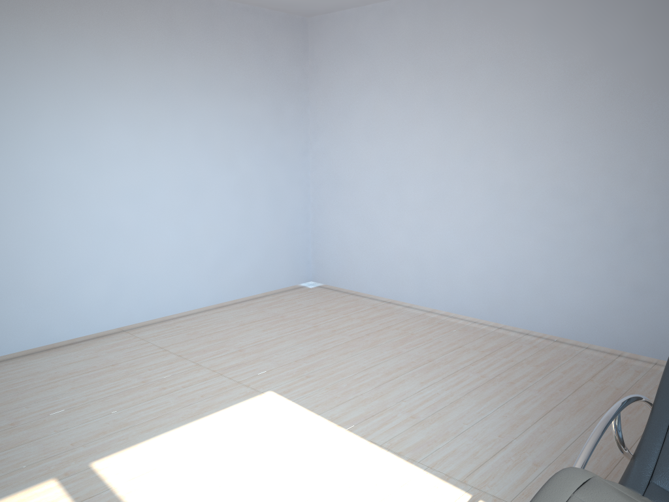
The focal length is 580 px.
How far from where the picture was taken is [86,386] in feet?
12.9

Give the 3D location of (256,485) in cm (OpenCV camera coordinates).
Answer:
(-37, 112, 278)

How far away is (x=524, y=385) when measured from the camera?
12.8 feet

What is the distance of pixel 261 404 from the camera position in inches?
144

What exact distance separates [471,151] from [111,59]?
312 cm

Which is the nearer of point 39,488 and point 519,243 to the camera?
point 39,488

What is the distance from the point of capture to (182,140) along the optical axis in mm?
5276

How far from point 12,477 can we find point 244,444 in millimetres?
1137

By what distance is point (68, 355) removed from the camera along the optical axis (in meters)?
4.51

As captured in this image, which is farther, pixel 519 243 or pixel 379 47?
pixel 379 47

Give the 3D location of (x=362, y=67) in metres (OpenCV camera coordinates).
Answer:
(0.28, -1.83, 5.79)

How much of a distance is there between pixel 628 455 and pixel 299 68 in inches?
198

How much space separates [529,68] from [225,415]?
3.50m

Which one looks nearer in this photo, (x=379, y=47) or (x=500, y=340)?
(x=500, y=340)

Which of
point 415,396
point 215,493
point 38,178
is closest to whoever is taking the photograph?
point 215,493

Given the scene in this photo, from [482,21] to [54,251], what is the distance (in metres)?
3.96

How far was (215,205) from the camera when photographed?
5623 mm

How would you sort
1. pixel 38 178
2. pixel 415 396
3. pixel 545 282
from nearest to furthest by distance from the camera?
pixel 415 396 < pixel 38 178 < pixel 545 282

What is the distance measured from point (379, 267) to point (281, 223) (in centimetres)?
118

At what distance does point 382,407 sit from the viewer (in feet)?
11.8

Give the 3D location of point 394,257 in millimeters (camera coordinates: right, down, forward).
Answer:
(609, 69, 5835)

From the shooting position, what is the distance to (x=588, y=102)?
14.3ft

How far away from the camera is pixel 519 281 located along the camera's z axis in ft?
16.2
